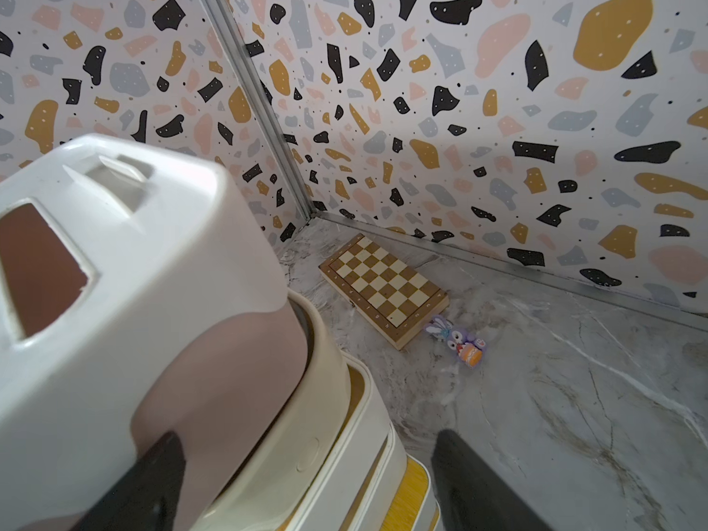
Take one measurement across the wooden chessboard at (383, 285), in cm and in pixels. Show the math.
Physical size ≈ 12.4 cm
Endpoints: (358, 311), (405, 263)
Size in pixels = √((405 − 358)² + (311 − 263)²) = 67 px
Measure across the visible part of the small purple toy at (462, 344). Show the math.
Physical size ≈ 9.0 cm
Endpoints: (430, 322), (481, 357)
Size in pixels = √((481 − 430)² + (357 − 322)²) = 62 px
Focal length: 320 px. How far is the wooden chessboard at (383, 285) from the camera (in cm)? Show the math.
Depth = focal length × physical size ÷ size in pixels = 320 × 12.4 ÷ 67 = 59.2 cm
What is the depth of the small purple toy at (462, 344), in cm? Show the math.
Depth = focal length × physical size ÷ size in pixels = 320 × 9.0 ÷ 62 = 46.5 cm
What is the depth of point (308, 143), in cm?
72.5
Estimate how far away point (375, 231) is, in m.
0.758
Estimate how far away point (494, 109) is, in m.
0.429
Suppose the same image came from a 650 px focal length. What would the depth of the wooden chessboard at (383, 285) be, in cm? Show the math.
Depth = focal length × physical size ÷ size in pixels = 650 × 12.4 ÷ 67 = 120.3 cm
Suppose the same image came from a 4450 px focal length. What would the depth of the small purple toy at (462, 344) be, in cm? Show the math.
Depth = focal length × physical size ÷ size in pixels = 4450 × 9.0 ÷ 62 = 646.0 cm
